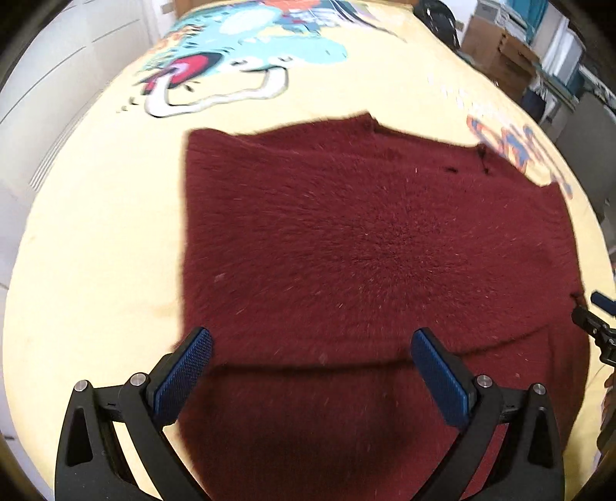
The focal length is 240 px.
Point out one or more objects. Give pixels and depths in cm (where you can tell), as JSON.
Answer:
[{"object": "dark red knitted sweater", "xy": [369, 246], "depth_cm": 16.7}, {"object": "yellow bed cover", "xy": [96, 239]}]

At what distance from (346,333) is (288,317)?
0.127 ft

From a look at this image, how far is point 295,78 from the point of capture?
0.951ft

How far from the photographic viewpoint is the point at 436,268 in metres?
0.166

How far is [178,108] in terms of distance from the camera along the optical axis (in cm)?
25.9

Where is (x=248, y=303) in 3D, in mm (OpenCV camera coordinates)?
(-40, 28, 150)

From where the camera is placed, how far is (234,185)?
0.178m

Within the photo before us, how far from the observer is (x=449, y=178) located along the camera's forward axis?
19.7cm

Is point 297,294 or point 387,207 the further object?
point 387,207

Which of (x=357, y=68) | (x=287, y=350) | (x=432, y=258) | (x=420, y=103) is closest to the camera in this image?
(x=287, y=350)

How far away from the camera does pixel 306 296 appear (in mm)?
154

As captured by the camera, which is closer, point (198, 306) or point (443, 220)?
point (198, 306)

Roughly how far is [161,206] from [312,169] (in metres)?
0.147

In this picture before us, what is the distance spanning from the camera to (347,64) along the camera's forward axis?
330 mm

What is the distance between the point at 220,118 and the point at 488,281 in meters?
0.339

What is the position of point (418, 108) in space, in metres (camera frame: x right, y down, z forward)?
(0.161, -0.227, 0.274)

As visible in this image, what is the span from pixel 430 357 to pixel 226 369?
0.393 ft

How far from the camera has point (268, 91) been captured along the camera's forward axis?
270 mm
